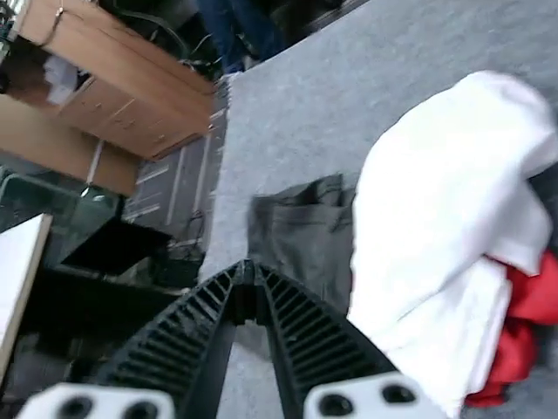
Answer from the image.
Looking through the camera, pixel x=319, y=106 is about fifty centimetres away.
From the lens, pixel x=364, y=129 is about forty-three centimetres away.
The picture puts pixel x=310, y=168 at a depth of forty-eight centimetres.
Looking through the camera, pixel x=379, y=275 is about thirty-one centimetres away.
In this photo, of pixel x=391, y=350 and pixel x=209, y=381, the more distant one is pixel x=391, y=350.
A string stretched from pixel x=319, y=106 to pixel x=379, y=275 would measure twenty-six centimetres.
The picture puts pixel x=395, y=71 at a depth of forty-two centimetres.
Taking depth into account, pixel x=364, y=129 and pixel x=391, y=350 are twenty-four centimetres apart.
